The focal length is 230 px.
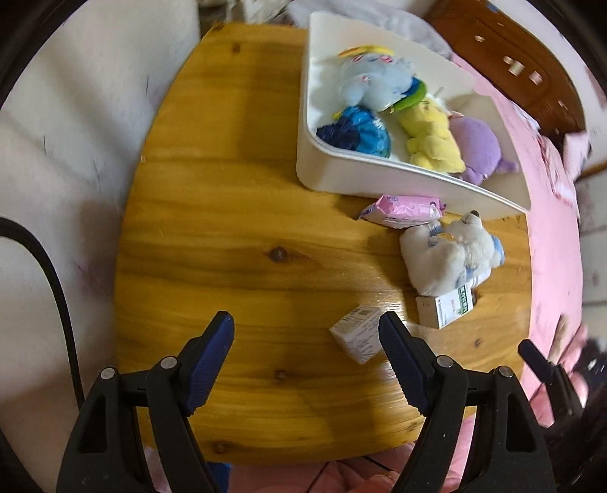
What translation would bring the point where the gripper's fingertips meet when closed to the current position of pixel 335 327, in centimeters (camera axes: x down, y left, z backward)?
(2.7, -2.6, -5.9)

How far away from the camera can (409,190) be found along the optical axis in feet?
0.60

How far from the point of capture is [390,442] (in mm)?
194

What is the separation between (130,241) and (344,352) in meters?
0.22

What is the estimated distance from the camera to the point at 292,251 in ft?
0.65

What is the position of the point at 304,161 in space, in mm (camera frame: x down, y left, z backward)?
(-68, 0, -163)

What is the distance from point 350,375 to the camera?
0.638 ft

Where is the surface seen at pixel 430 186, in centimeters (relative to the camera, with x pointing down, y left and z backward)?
(-5.6, -10.5, -16.9)

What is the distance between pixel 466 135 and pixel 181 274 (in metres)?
0.35

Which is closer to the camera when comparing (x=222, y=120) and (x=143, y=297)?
(x=143, y=297)

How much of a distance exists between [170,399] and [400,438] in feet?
0.91

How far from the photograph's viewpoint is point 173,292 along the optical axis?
16.8 cm

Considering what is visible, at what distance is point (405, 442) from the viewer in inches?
7.79

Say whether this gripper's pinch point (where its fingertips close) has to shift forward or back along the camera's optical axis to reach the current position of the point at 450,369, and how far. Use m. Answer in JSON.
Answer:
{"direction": "back", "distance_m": 0.067}

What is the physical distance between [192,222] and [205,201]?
0.02 m

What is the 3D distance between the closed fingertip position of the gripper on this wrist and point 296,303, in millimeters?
62

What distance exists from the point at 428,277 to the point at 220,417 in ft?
0.71

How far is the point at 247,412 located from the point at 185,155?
0.787 ft

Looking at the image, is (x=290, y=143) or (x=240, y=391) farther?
(x=290, y=143)

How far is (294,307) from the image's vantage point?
191 millimetres

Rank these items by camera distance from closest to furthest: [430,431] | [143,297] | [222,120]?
[430,431]
[143,297]
[222,120]

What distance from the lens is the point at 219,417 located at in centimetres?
16.0

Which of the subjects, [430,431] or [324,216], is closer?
[430,431]

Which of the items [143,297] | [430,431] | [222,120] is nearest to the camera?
[430,431]

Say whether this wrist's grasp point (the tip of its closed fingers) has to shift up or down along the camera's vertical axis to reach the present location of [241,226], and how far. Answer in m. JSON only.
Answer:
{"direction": "up", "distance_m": 0.058}

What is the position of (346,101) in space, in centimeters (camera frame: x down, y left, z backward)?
(-15.3, -4.2, -19.4)

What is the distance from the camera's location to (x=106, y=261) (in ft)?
0.50
